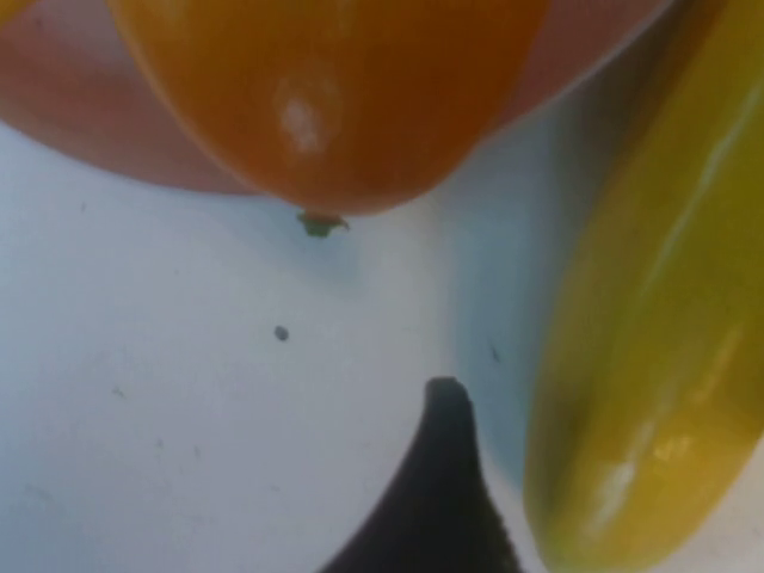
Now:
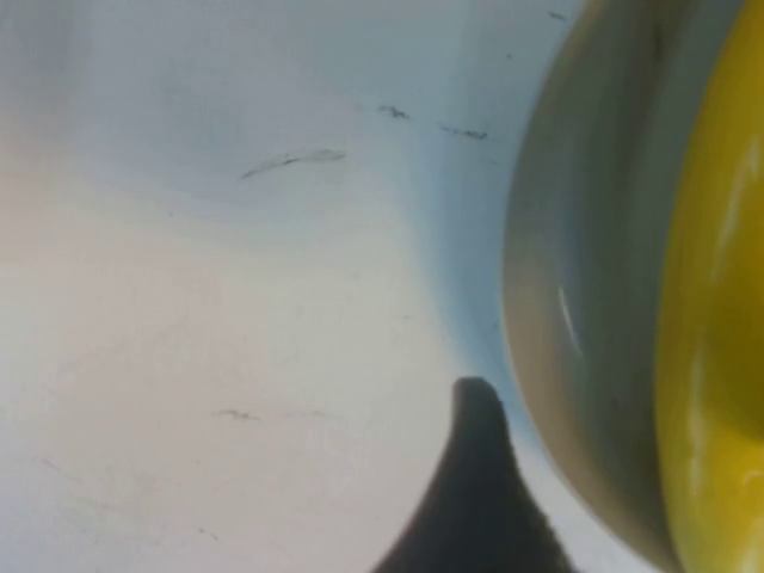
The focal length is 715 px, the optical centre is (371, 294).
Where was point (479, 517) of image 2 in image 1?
on the gripper
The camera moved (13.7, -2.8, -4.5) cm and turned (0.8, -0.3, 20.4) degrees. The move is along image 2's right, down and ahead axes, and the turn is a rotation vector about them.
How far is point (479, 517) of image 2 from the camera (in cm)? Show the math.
Match in image 1: it moves with the camera, so can't triangulate
Estimated depth ≈ 7.4 cm
